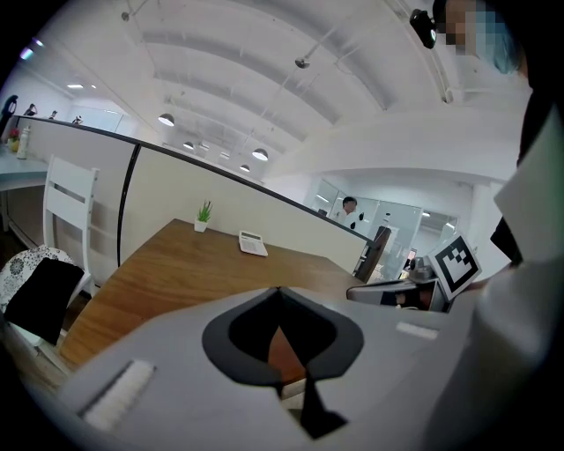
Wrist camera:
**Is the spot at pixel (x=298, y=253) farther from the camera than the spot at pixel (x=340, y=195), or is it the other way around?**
spot at pixel (x=340, y=195)

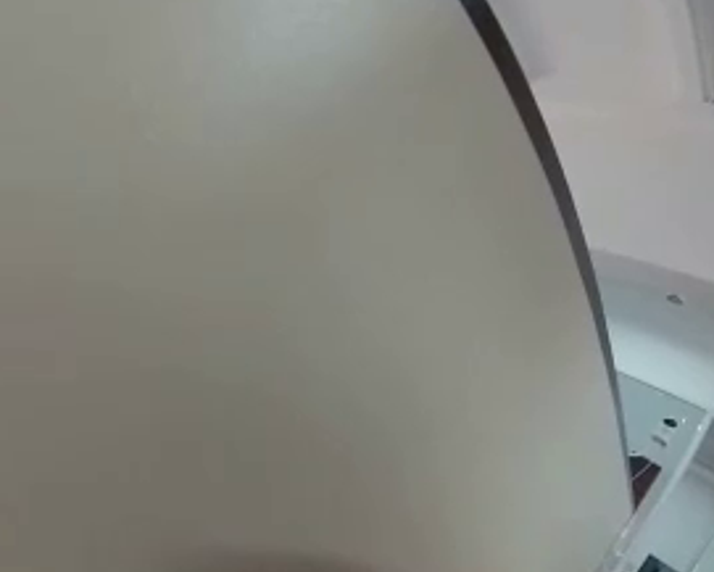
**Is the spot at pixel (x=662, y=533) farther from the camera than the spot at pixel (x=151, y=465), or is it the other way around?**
spot at pixel (x=662, y=533)

